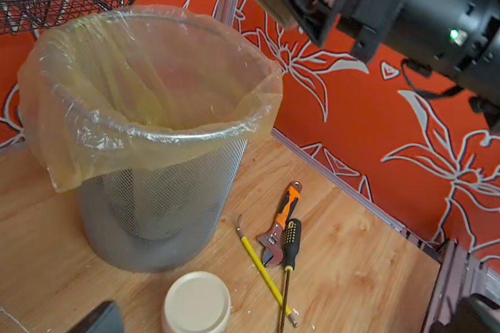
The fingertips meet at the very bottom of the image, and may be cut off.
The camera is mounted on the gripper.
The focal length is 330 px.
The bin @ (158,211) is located 36.8 centimeters from the end effector's fingertips.
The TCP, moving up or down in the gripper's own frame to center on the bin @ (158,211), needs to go 19.2 centimeters down.
